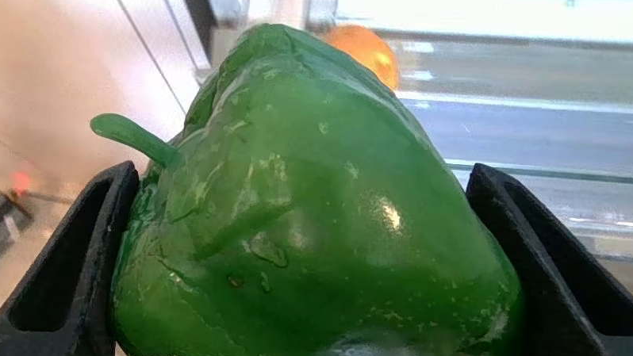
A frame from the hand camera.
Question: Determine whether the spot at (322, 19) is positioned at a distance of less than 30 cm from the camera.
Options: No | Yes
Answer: No

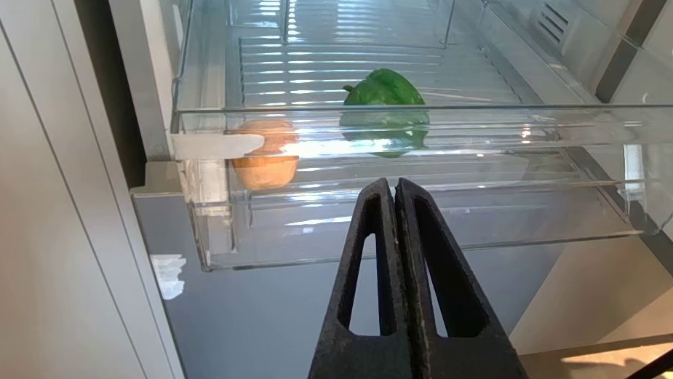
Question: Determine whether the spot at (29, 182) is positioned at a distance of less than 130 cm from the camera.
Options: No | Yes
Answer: Yes

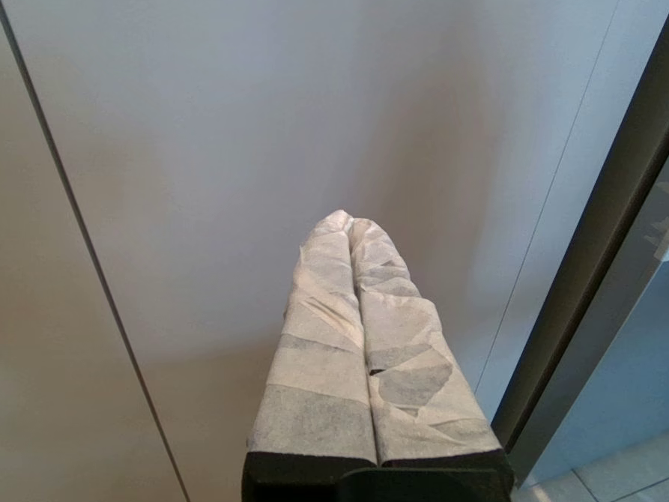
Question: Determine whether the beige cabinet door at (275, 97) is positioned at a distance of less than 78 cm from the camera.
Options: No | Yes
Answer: Yes

